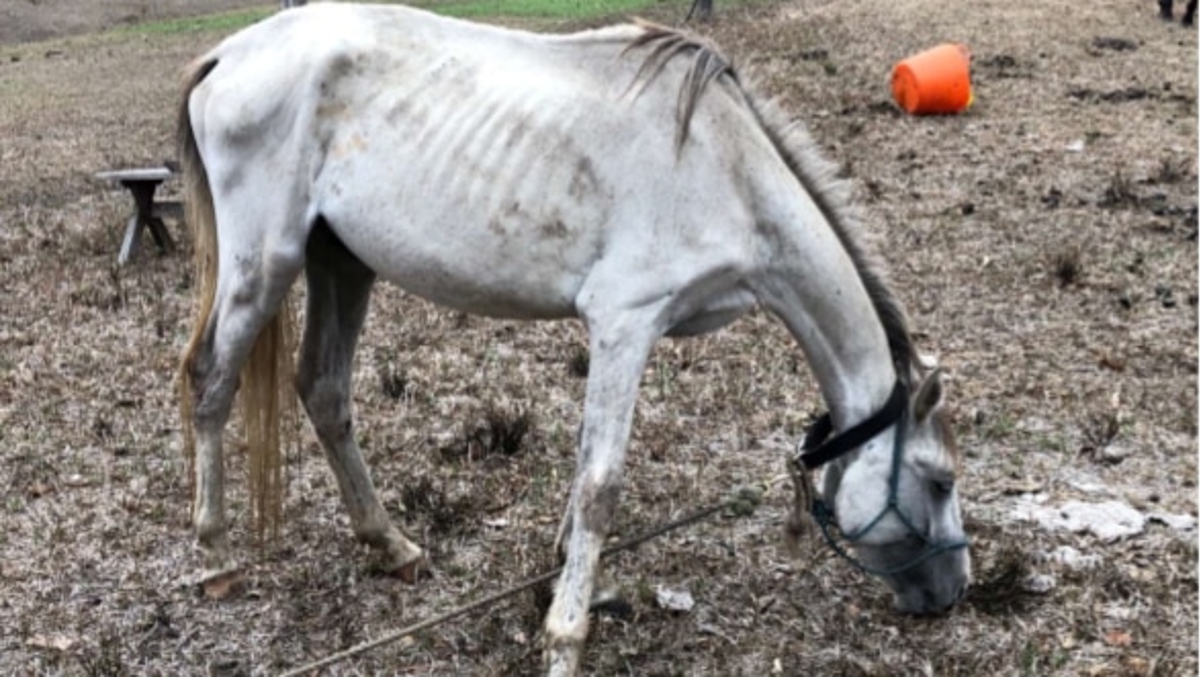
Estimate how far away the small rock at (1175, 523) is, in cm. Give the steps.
Edges: (1147, 517), (1197, 524)
Actual span ≈ 18.3 cm
Apparent span = √((1197 - 1147)² + (524 - 517)²) = 50 px
Focal length ≈ 1150 px
Depth = focal length · actual span / apparent span = 1150 · 18.3 / 50 = 420.9 cm
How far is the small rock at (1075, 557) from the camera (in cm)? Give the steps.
Edges: (1052, 551), (1095, 566)
Actual span ≈ 15.7 cm
Apparent span = √((1095 - 1052)² + (566 - 551)²) = 46 px
Depth = focal length · actual span / apparent span = 1150 · 15.7 / 46 = 392.5 cm
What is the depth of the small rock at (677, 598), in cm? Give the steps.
Edges: (655, 595), (694, 604)
Actual span ≈ 13.2 cm
Apparent span = √((694 - 655)² + (604 - 595)²) = 40 px
Depth = focal length · actual span / apparent span = 1150 · 13.2 / 40 = 379.5 cm
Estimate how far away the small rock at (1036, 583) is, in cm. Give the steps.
Edges: (1021, 581), (1056, 585)
Actual span ≈ 11.4 cm
Apparent span = √((1056 - 1021)² + (585 - 581)²) = 35 px
Depth = focal length · actual span / apparent span = 1150 · 11.4 / 35 = 374.6 cm
